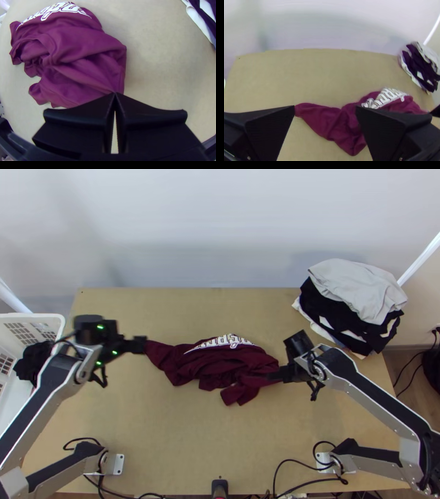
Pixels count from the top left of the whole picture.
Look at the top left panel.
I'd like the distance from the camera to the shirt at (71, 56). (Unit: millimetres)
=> roughly 138 millimetres
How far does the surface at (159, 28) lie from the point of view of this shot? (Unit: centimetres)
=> roughly 18.3 centimetres
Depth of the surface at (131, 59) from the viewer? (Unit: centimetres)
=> roughly 19.5 centimetres
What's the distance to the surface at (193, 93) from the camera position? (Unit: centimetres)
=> roughly 17.4 centimetres
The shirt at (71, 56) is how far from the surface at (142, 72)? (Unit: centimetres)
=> roughly 13.2 centimetres
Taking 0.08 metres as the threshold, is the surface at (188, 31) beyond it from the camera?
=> yes
